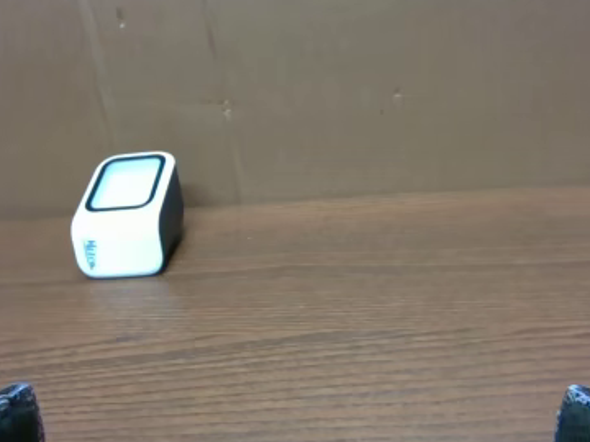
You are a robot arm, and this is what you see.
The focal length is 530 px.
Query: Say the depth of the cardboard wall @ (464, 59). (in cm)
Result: Maybe 55 centimeters.
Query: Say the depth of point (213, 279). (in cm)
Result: Maybe 50 centimeters.
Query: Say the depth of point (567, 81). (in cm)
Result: Maybe 54 centimeters.
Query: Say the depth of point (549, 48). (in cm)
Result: Maybe 53 centimeters.
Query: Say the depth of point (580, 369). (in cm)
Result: Maybe 34 centimeters.
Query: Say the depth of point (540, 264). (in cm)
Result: Maybe 45 centimeters.
